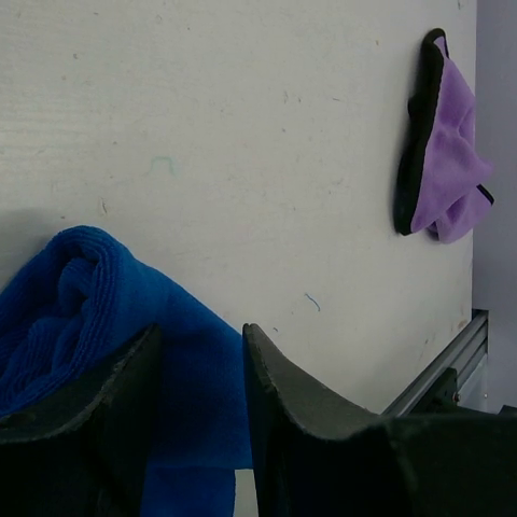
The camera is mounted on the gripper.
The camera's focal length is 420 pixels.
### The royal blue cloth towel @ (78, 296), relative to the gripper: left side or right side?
Left

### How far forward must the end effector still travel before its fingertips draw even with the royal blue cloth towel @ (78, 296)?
0.005 m

